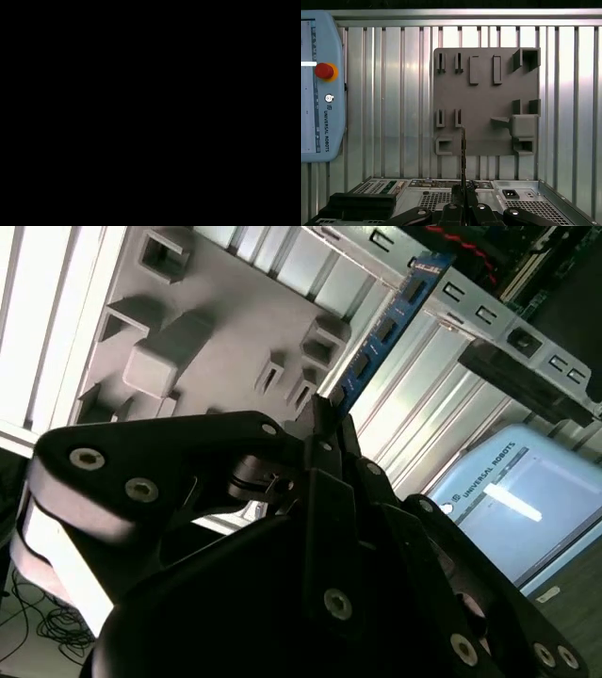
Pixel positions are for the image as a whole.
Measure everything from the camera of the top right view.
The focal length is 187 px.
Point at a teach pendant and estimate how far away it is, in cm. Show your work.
Pixel: (319, 85)
Opposite edges: (323, 11), (323, 161)
Apparent size = 161 - 11 = 150 px
Actual size ≈ 28.9 cm
Depth = focal length × actual size / apparent size = 187 × 28.9 / 150 = 36.0 cm
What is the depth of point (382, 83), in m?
0.38
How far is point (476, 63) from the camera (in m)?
0.36
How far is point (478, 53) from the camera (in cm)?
37.1
